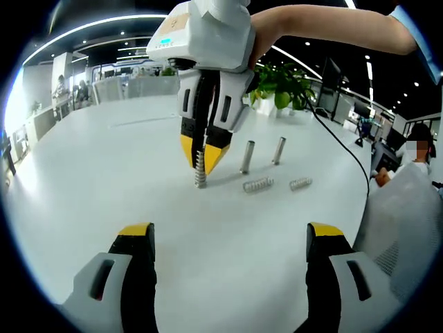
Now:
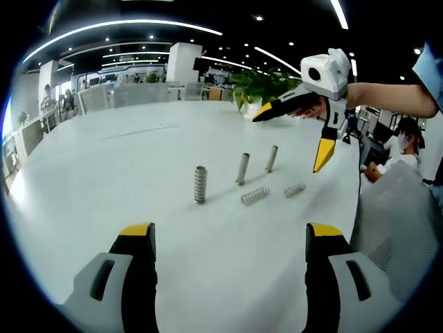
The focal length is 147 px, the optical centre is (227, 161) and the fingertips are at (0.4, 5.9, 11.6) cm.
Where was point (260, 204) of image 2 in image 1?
[263, 193]
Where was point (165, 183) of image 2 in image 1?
[169, 169]
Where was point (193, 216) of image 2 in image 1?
[194, 202]
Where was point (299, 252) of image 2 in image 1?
[298, 247]
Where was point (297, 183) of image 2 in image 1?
[304, 177]
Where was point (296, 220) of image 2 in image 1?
[299, 214]
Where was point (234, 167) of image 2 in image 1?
[240, 157]
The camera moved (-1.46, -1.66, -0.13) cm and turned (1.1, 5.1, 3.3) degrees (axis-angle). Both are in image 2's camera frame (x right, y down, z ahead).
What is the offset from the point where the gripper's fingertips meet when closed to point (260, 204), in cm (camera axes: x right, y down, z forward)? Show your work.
Same point in image 1: (263, 193)
Lens distortion: too large to triangulate
Depth by eye ≈ 22.1 cm
Right of the camera ≈ 5.3 cm
Down from the camera ≈ 6.7 cm
Offset = (right, down, depth) − fingertips = (5.3, 6.7, 22.1) − (0.4, 5.9, 11.6) = (4.9, 0.8, 10.5) cm
Between the fingers? no
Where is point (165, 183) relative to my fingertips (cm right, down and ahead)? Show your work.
Same point in image 1: (169, 169)
Lens distortion: too large to triangulate
Depth by eye ≈ 23.1 cm
Right of the camera ≈ -10.5 cm
Down from the camera ≈ 3.7 cm
Offset = (right, down, depth) − fingertips = (-10.5, 3.7, 23.1) − (0.4, 5.9, 11.6) = (-10.9, -2.2, 11.5) cm
Between the fingers? no
